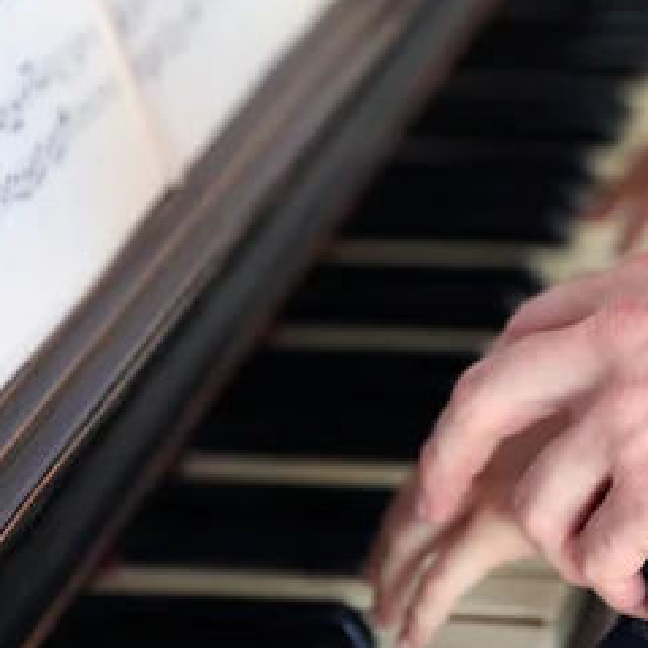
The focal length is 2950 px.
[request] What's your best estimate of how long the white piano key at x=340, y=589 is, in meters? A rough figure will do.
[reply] Roughly 0.14 m.
